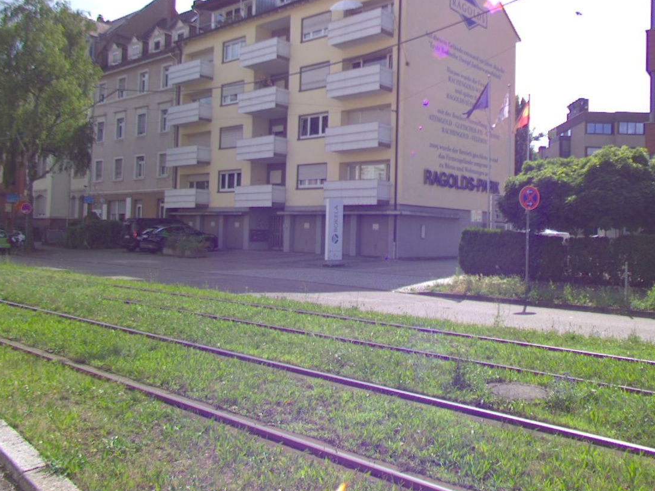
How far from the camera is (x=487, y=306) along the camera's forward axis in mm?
14018

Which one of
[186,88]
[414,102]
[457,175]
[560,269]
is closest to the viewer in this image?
[560,269]

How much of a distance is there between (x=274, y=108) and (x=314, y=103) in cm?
244

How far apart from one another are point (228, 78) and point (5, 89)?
12.5m

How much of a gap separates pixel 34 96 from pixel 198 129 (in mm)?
10067

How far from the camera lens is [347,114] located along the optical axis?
32873 mm

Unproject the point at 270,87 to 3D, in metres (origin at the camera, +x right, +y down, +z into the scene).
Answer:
(-3.58, -9.82, 38.31)

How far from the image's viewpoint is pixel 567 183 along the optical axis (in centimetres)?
1702

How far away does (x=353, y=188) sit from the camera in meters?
30.4

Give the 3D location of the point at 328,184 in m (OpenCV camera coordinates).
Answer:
(0.09, -3.11, 31.62)

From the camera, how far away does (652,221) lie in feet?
56.8

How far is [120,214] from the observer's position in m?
49.6

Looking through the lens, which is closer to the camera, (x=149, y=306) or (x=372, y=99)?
(x=149, y=306)

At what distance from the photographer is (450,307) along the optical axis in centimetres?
1373

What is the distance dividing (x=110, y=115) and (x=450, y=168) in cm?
3110

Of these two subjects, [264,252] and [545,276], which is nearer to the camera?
[545,276]

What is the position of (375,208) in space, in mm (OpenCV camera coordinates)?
(2516, -1830, 30674)

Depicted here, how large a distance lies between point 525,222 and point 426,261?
13.0 meters

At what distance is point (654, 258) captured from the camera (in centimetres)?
1581

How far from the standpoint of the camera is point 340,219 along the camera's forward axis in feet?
85.8

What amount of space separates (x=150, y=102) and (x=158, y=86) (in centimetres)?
147

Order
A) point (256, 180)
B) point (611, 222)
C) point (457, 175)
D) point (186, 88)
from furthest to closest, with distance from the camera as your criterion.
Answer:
point (186, 88)
point (256, 180)
point (457, 175)
point (611, 222)

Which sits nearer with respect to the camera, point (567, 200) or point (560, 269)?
point (567, 200)
